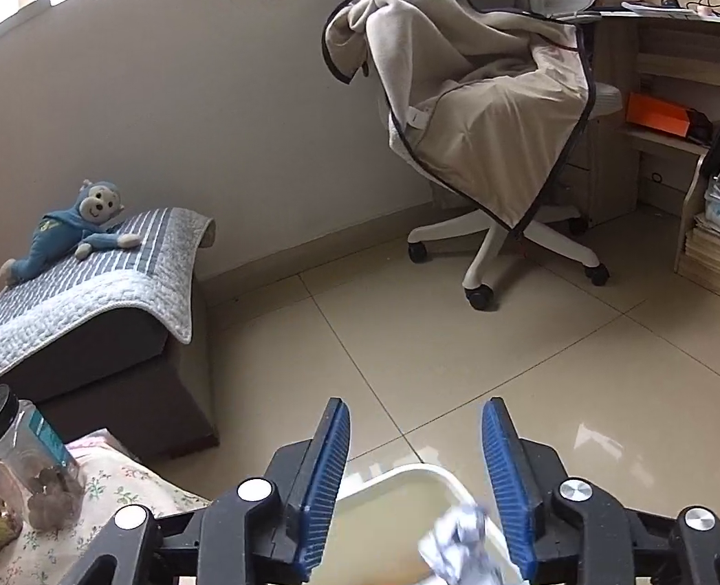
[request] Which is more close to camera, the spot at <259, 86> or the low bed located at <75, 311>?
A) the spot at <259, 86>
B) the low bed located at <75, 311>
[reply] B) the low bed located at <75, 311>
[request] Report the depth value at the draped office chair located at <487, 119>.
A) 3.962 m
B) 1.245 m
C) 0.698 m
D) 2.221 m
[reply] C) 0.698 m
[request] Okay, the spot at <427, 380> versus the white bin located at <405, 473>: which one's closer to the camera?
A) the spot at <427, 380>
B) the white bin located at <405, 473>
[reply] B) the white bin located at <405, 473>
